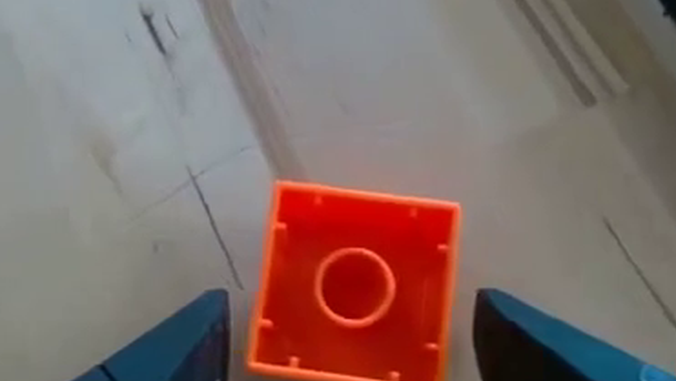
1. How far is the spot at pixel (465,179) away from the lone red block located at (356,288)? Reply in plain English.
In the real scene, the spot at pixel (465,179) and the lone red block located at (356,288) are separated by 1.7 inches, point to point.
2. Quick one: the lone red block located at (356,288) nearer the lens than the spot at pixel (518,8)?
Yes.
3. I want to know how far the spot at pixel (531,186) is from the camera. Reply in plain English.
From the lens, the spot at pixel (531,186) is about 5.1 inches away.
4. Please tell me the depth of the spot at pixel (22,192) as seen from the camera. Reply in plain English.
The z-distance from the camera to the spot at pixel (22,192) is 5.0 inches.
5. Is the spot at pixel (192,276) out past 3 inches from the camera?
Yes.
